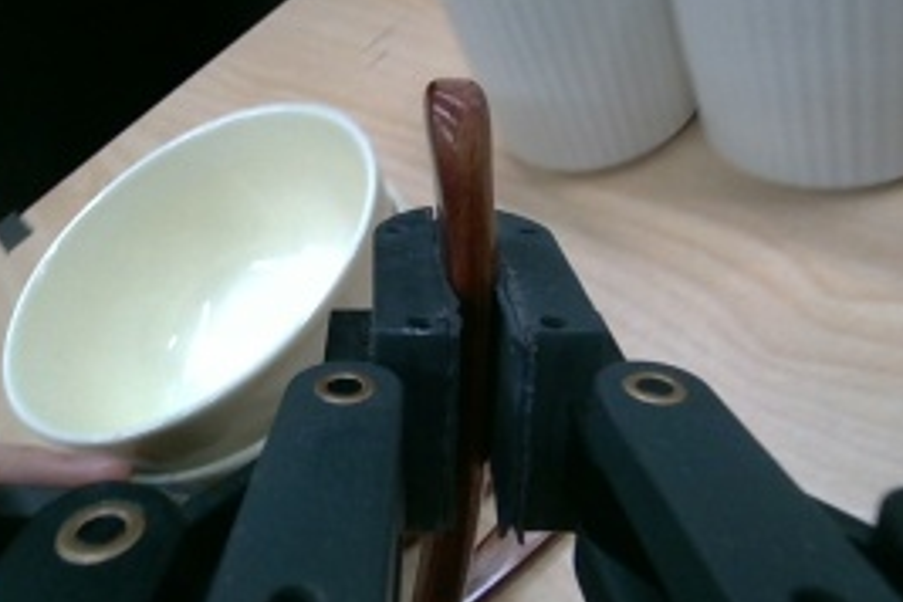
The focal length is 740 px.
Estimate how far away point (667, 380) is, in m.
0.071
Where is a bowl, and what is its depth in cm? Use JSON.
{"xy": [187, 282], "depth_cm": 25.9}
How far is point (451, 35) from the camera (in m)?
0.416
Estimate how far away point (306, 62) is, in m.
0.476
